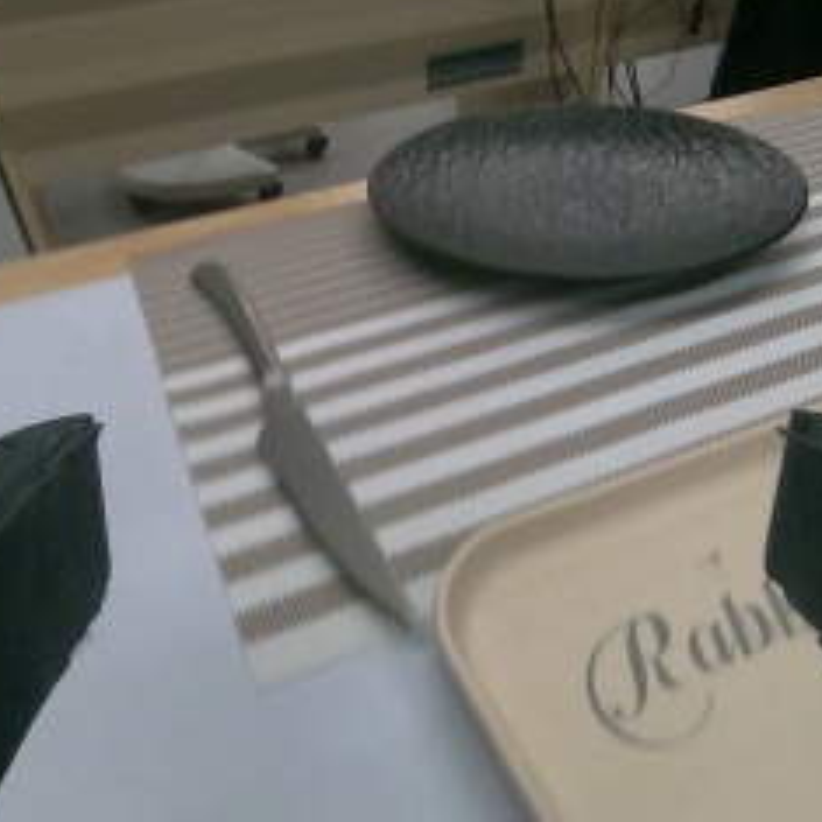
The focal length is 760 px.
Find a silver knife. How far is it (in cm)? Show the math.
Pixel: (295, 449)
Edges: (271, 465), (320, 439)
Span in the image = sqrt((320 - 271)^2 + (465 - 439)^2) = 55 px
Real span ≈ 1.9 cm
Distance from the camera = focal length * real span / span in the image = 760 * 1.9 / 55 = 26.3 cm
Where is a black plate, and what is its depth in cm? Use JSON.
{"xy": [568, 190], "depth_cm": 39.5}
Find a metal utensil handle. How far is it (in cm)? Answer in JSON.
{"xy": [211, 274], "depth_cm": 36.0}
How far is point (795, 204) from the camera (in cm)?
33.6
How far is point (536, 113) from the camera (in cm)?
45.1
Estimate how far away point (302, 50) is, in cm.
135.6
